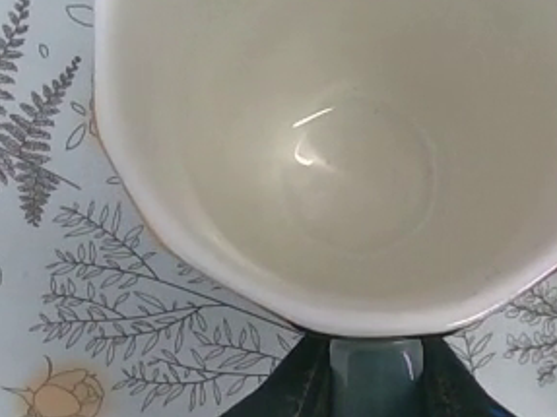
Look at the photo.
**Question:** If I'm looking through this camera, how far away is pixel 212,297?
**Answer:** 222 millimeters.

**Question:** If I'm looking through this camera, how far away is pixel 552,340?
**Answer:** 216 millimeters.

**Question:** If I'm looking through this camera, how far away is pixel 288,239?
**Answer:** 132 millimeters.

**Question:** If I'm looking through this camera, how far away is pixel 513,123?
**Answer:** 126 millimeters.

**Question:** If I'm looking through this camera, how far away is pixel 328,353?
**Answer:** 125 millimeters.

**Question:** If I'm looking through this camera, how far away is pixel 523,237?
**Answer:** 109 millimeters.

